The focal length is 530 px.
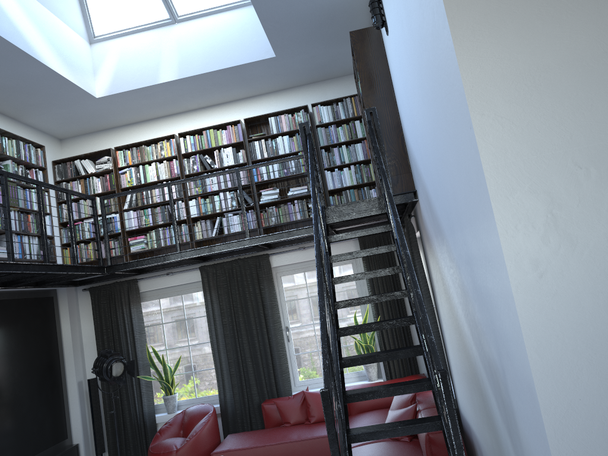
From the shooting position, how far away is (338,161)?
21.7 ft

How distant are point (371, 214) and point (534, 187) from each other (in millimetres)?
2497

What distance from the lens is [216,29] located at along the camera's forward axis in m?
6.24

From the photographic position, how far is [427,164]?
3.63 meters

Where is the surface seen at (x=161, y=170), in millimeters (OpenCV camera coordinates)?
(-1879, -476, 6922)

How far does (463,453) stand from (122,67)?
18.6 ft

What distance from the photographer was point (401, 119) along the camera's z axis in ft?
15.6

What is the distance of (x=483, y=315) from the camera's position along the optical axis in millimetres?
2713

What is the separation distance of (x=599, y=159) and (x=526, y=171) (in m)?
0.27

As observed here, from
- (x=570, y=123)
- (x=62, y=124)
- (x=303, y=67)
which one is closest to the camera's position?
(x=570, y=123)

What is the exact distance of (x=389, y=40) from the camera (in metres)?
4.42

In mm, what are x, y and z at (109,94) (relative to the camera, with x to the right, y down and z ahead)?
(-2333, -1346, 6312)

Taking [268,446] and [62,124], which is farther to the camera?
[62,124]

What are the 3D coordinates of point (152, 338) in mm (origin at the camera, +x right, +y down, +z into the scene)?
(-2036, 1769, 7061)

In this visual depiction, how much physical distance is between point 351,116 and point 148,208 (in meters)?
2.96

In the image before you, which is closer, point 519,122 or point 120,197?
point 519,122

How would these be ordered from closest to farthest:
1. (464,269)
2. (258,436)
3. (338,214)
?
(464,269) → (338,214) → (258,436)

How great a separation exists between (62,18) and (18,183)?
1898mm

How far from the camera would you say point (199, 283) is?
7058 mm

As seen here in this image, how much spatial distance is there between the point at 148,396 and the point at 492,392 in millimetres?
5073

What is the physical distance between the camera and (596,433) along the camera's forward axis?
1916mm

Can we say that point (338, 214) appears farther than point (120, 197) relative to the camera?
No

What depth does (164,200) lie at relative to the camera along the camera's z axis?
688 cm
